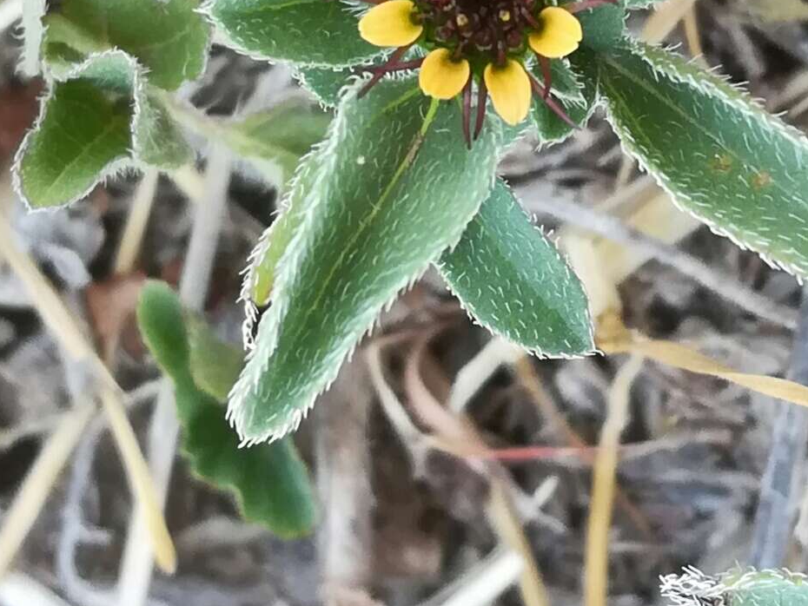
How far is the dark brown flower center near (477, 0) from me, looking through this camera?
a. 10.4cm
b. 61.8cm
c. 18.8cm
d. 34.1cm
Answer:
a. 10.4cm
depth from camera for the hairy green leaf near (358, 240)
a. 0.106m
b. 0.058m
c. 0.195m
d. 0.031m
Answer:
a. 0.106m
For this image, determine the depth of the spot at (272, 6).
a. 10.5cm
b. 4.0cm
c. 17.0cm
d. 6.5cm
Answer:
a. 10.5cm
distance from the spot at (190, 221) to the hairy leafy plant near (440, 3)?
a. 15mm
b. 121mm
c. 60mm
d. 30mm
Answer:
c. 60mm
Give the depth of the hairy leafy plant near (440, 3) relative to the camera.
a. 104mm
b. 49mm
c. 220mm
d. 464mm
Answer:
a. 104mm
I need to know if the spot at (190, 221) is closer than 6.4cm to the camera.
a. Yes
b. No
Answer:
b. No
